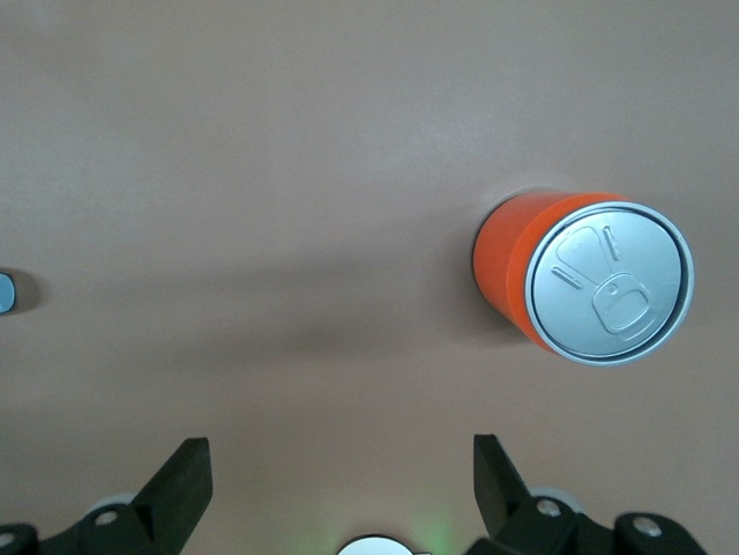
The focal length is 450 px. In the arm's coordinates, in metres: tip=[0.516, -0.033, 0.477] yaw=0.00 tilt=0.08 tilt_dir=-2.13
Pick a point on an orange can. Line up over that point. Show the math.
Orange can: pixel (589, 271)
Going straight down, the gripper lands at: (374, 260)
Gap right in the image: about 0.213 m
Gap up in the image: about 0.015 m (measured in the arm's xy plane; from this camera angle, the point appears below the landing spot)
Image right, in the arm's axes = (cos(yaw), sin(yaw)) = (cos(0.00), sin(0.00)) = (1.000, 0.000)
Image up, in the arm's axes = (-sin(yaw), cos(yaw)) = (0.000, 1.000)
Move = gap right * image right + gap up * image up = 0.213 * (1.000, 0.000) + 0.015 * (0.000, 1.000) = (0.213, 0.015) m
New position = tip + move = (0.516, -0.033) + (0.213, 0.015) = (0.729, -0.018) m
Distance to move = sqrt(0.213^2 + 0.015^2) = 0.214 m
Lined up to begin with (within 0.02 m)? 0.214 >= 0.02, so no
